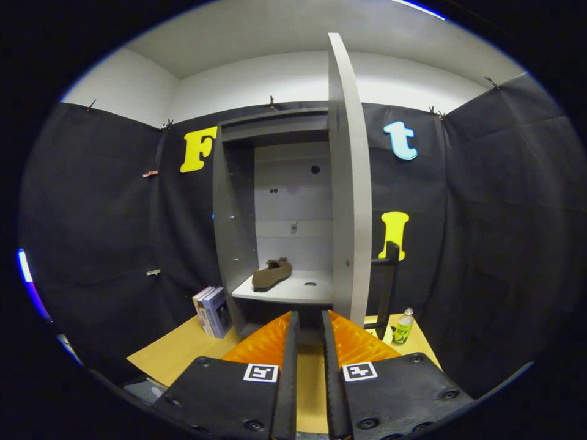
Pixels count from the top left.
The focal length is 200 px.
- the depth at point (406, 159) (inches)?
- Maybe 34.3 in.
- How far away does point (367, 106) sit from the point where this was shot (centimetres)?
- The depth is 88.3 cm.
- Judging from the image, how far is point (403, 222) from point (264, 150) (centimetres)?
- About 76.8 cm apart.
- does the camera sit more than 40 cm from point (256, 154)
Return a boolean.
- True
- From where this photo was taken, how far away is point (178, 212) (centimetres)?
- 101.7 cm, roughly.
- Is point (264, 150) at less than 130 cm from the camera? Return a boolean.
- True
